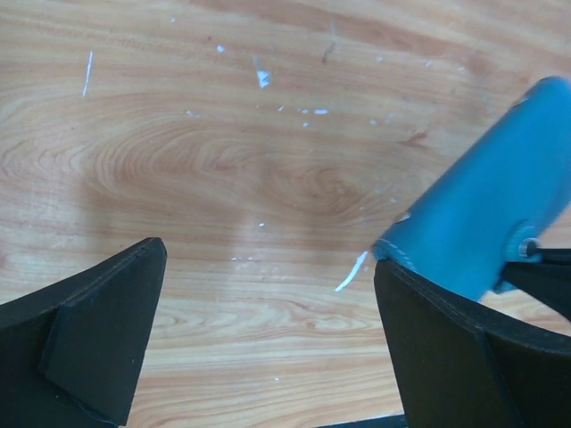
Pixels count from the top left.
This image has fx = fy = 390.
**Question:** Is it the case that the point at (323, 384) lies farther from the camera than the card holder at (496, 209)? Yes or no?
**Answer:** yes

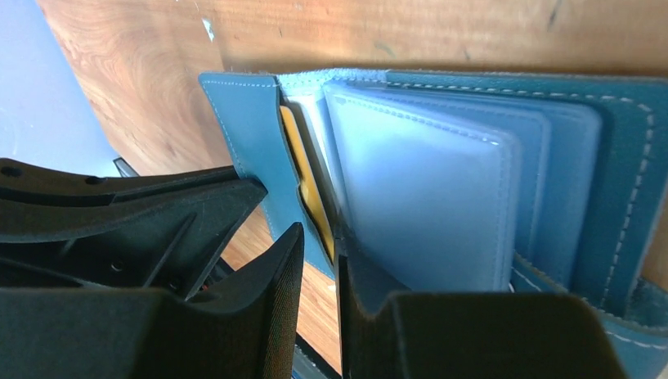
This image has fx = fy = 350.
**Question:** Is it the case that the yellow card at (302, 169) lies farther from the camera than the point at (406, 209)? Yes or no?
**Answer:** yes

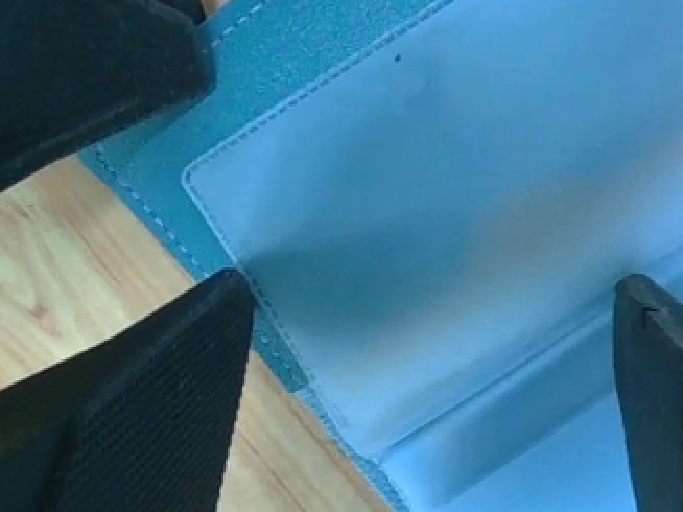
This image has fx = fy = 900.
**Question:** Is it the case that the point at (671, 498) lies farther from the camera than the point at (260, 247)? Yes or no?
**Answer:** no

